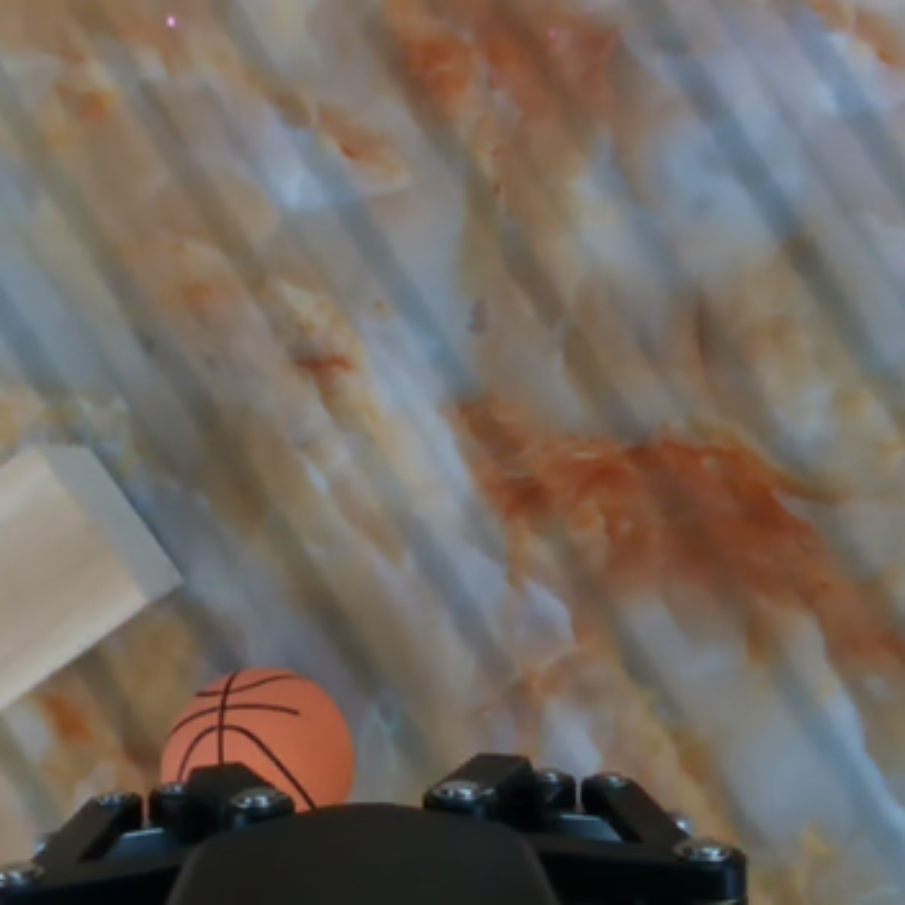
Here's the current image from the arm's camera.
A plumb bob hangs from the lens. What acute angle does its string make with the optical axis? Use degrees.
2°
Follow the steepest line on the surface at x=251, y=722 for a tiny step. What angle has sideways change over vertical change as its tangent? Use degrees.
49°
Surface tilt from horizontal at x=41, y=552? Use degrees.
1°
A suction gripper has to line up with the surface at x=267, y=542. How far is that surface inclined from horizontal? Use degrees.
0°
